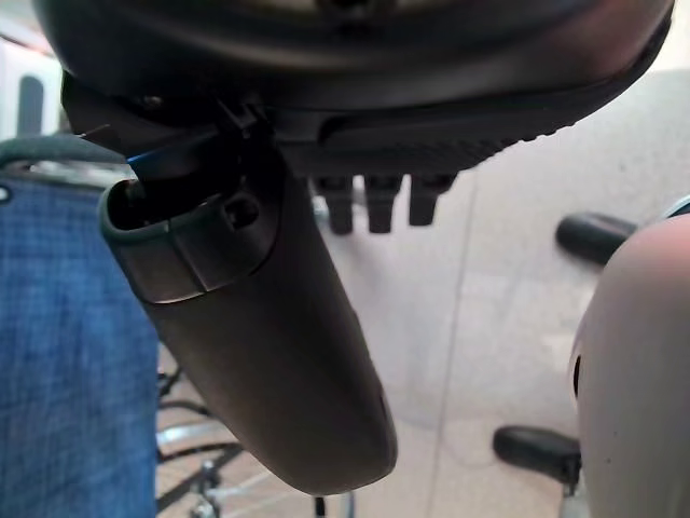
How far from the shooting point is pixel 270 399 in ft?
0.272

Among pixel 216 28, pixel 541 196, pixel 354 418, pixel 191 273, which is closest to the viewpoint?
pixel 216 28

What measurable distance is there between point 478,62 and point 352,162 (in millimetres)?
32

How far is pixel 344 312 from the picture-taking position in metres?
0.085

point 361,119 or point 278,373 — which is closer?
point 361,119

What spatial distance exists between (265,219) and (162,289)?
0.025 meters

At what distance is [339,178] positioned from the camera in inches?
4.44

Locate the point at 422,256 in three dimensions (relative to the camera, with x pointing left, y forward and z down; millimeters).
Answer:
(-155, 642, -27)

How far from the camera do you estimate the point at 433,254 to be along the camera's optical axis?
0.635 meters

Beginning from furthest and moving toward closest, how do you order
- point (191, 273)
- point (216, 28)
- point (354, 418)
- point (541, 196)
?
point (541, 196)
point (354, 418)
point (191, 273)
point (216, 28)

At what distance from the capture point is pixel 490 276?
61.0 cm

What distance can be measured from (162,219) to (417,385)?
687 millimetres

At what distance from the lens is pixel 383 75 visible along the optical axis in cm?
4.7

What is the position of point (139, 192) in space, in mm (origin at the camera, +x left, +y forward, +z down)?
(40, 64, -15)

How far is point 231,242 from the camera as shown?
64 mm

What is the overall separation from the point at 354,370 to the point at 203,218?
54 mm

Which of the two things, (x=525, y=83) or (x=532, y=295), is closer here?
(x=525, y=83)

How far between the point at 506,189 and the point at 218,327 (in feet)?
2.041

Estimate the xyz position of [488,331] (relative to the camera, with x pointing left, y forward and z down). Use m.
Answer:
(-0.278, 0.621, 0.118)

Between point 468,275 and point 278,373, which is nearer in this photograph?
point 278,373

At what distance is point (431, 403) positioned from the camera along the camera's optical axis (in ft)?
2.199

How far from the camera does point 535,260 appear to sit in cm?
58.3

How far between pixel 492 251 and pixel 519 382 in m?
0.252
